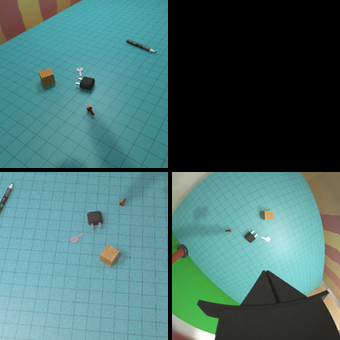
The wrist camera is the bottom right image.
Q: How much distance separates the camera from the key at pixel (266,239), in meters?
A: 0.371 m
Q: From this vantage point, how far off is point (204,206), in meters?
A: 0.262 m
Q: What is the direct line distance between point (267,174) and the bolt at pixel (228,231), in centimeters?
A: 34.3 cm
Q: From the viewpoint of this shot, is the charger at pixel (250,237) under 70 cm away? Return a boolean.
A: true
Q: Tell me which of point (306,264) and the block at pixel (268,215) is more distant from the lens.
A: point (306,264)
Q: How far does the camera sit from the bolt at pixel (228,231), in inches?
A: 12.8 in
